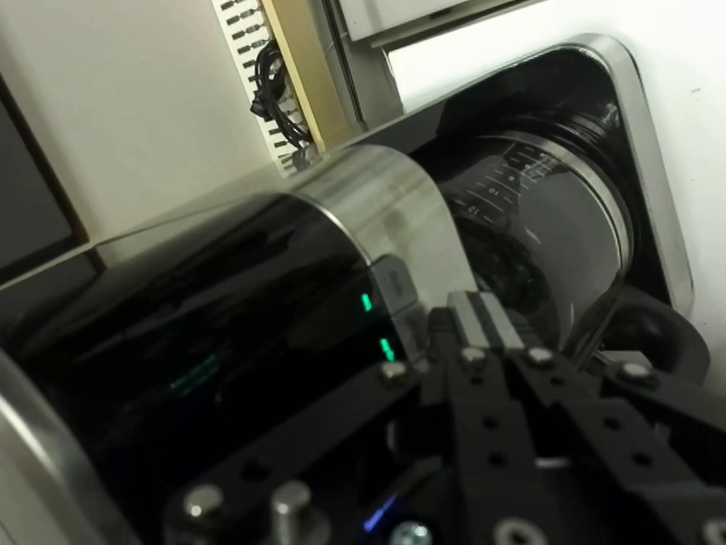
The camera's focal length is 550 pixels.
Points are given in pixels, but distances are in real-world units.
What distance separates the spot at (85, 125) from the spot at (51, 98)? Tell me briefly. Straight line: 32 mm.
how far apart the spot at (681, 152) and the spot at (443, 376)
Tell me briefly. 313 mm
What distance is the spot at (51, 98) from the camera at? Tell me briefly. It's roughly 463 mm from the lens.
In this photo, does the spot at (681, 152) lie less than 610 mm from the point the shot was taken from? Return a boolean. true
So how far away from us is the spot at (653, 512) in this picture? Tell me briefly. Around 76 mm.
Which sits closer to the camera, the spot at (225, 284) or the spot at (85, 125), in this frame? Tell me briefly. The spot at (225, 284) is closest.
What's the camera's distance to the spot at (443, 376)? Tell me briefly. About 124 mm from the camera.
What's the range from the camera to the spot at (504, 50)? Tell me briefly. Estimated at 401 mm.
